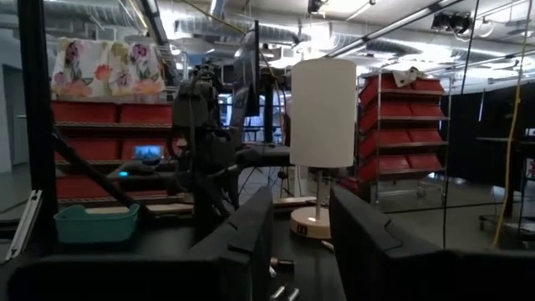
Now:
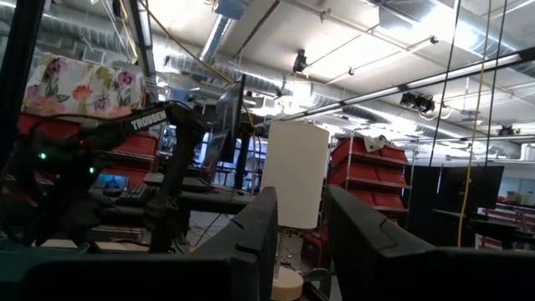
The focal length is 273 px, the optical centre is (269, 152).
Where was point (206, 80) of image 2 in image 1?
[220, 40]
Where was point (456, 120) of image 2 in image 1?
[500, 36]
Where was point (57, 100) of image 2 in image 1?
[83, 84]
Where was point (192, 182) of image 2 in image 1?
[223, 142]
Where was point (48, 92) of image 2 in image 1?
[74, 77]
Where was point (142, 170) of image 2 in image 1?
[174, 139]
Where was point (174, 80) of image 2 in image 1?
[187, 46]
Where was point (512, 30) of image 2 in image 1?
out of view
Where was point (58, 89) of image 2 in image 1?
[81, 72]
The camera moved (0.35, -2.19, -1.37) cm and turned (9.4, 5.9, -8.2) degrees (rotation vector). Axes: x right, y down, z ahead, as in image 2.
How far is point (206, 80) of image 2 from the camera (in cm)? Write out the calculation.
Match in image 1: (220, 40)
Lens distortion: small
Without the rotation = (220, 40) rotated by (-9.4, -5.9, 8.2) degrees = (207, 80)
Shift in x = 207 - 206 = 1 px, too small to triangulate
Depth by eye ≈ 510.7 cm
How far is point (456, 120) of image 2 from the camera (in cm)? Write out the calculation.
Match in image 1: (500, 36)
Lens distortion: small
Without the rotation = (500, 36) rotated by (-9.4, -5.9, 8.2) degrees = (457, 120)
Shift in x = 457 - 456 = 1 px, too small to triangulate
Depth by eye ≈ 523.4 cm
